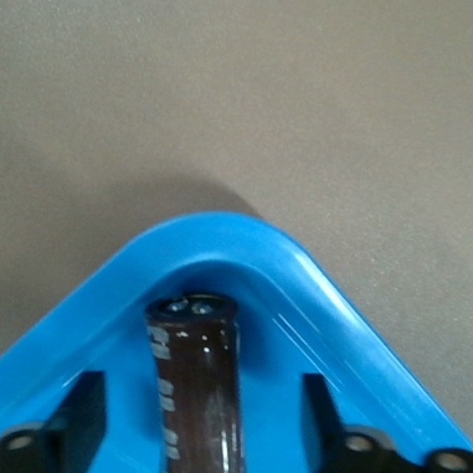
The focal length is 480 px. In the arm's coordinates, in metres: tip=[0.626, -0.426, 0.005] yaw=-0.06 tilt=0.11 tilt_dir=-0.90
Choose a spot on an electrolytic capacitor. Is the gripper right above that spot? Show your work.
Electrolytic capacitor: at (199, 405)
Going straight down, the gripper lands at: (202, 410)
Error right in the image: about -0.001 m
Error up in the image: about 0.015 m
Image right, in the arm's axes = (cos(yaw), sin(yaw)) = (cos(-0.06), sin(-0.06)) = (0.998, -0.060)
Image up, in the arm's axes = (-sin(yaw), cos(yaw)) = (0.060, 0.998)
Move = error right * image right + error up * image up = -0.001 * (0.998, -0.060) + 0.015 * (0.060, 0.998) = (0.000, 0.015) m
New position = tip + move = (0.626, -0.426) + (0.000, 0.015) = (0.626, -0.411) m
Distance to move = sqrt(0.000^2 + 0.015^2) = 0.015 m
Lined up (within 0.02 m)? 0.015 < 0.02, so yes
